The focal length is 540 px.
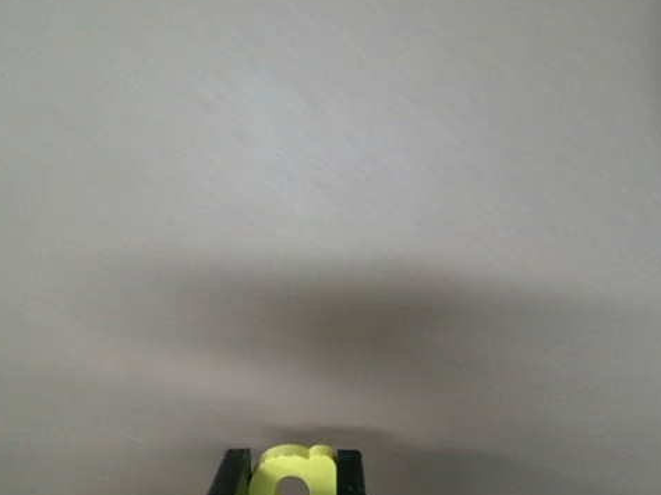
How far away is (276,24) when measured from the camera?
183mm

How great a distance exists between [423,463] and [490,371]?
1.59 inches

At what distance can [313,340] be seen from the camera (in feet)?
0.613

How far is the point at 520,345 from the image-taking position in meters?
0.184

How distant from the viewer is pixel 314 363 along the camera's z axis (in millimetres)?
187

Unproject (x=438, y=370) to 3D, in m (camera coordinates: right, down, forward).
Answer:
(0.037, 0.043, 0.186)

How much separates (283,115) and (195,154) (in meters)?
0.033

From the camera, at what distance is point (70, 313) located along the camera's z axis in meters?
0.189

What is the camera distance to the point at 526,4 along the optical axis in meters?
0.180

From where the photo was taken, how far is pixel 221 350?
18.8cm

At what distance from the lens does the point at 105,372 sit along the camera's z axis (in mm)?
190

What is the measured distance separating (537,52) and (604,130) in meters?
0.034

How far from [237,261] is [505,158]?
0.097 metres

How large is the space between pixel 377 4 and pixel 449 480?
0.165m

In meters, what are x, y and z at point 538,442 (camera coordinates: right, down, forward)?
(0.073, 0.068, 0.185)

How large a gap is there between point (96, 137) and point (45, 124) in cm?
1.9

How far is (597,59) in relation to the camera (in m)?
0.180

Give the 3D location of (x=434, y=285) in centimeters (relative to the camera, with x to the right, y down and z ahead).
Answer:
(3.5, 1.3, 18.5)
